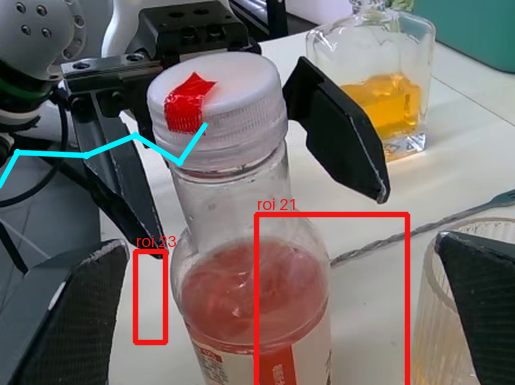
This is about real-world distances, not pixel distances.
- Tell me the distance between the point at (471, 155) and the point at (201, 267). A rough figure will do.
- approximately 34cm
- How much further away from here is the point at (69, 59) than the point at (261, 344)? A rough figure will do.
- approximately 11cm
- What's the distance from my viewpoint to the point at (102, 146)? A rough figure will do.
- approximately 15cm
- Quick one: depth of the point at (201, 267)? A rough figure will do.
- approximately 16cm
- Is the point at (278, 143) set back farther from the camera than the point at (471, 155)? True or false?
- false
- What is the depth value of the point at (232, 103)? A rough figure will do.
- approximately 12cm
